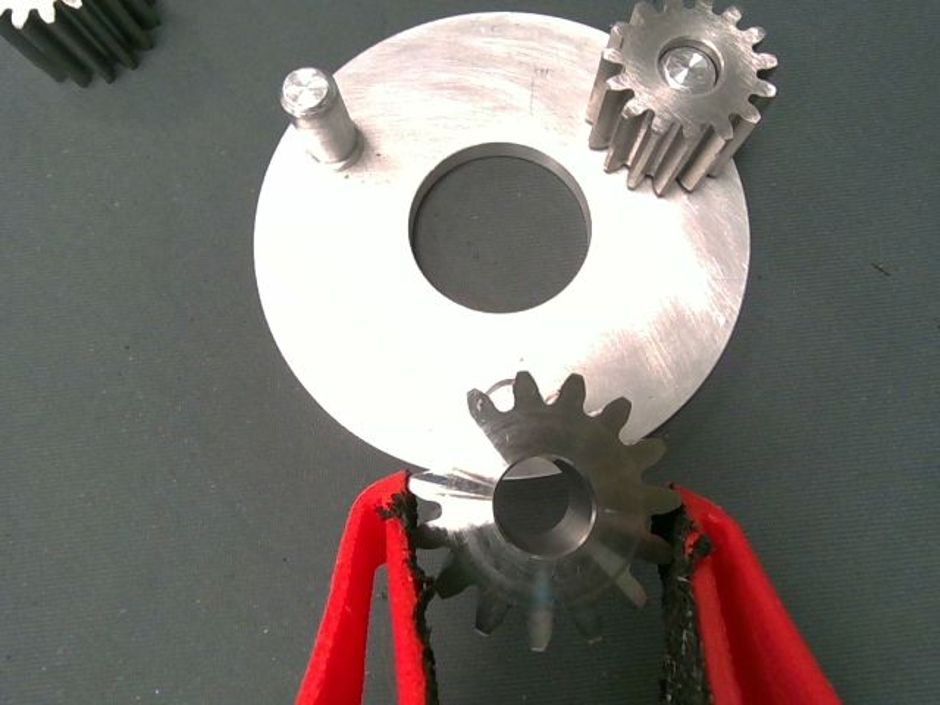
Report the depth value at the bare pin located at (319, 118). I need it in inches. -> roughly 5.3 in
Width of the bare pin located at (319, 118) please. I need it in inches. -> roughly 0.5 in
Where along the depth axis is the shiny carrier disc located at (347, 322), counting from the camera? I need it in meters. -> roughly 0.151 m
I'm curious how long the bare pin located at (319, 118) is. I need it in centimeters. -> roughly 2.7 cm
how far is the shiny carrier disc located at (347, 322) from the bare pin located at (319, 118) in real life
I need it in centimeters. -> roughly 5.0 cm
